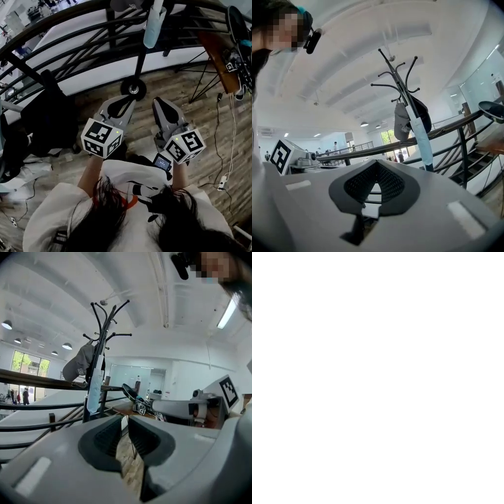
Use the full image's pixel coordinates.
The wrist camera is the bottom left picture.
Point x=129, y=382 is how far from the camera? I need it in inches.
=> Roughly 177.0 in from the viewpoint.
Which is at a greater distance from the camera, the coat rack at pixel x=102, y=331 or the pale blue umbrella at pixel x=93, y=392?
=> My answer is the coat rack.
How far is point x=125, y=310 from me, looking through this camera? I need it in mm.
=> It's roughly 2095 mm from the lens.
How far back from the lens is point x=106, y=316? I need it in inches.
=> 18.7 in.
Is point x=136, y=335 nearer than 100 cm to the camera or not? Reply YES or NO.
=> NO
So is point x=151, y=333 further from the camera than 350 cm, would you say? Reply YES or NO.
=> NO
